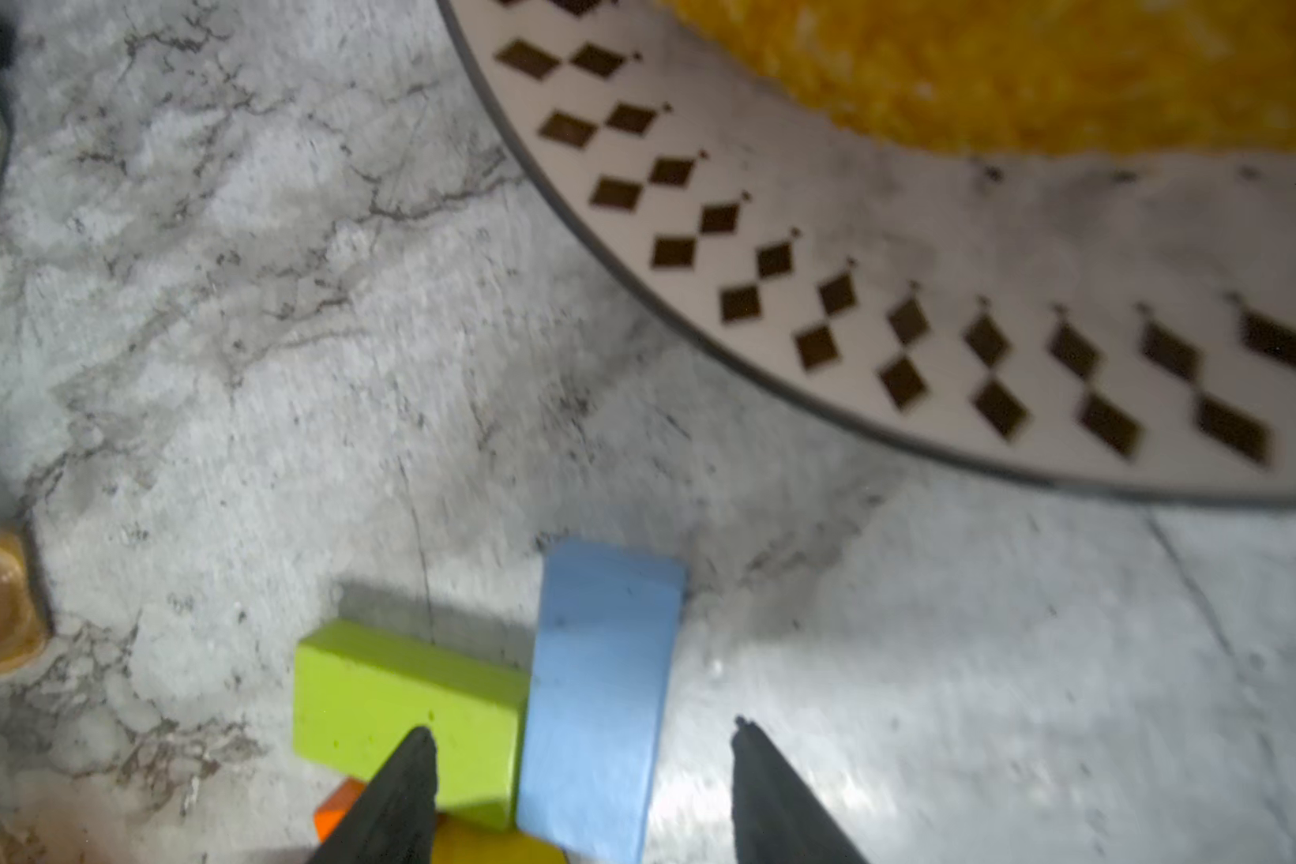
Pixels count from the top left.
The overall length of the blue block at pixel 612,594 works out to 6.2 centimetres.
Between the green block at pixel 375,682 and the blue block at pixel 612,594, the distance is 6.2 centimetres.
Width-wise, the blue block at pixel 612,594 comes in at 2.8 centimetres.
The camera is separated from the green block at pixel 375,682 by 12.4 centimetres.
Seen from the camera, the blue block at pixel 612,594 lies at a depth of 10.6 centimetres.
